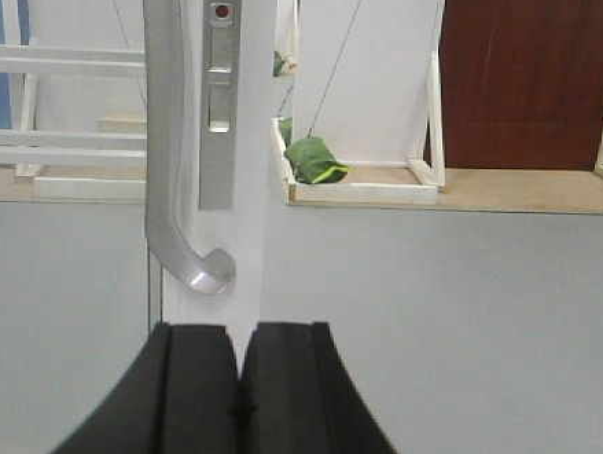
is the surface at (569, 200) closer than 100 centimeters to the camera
no
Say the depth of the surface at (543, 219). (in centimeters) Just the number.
287.0
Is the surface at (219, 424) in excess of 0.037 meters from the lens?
yes
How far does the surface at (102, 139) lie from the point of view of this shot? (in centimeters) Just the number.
49.3
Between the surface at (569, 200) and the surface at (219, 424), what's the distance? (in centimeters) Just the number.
319.8
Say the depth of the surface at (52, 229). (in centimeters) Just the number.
53.9
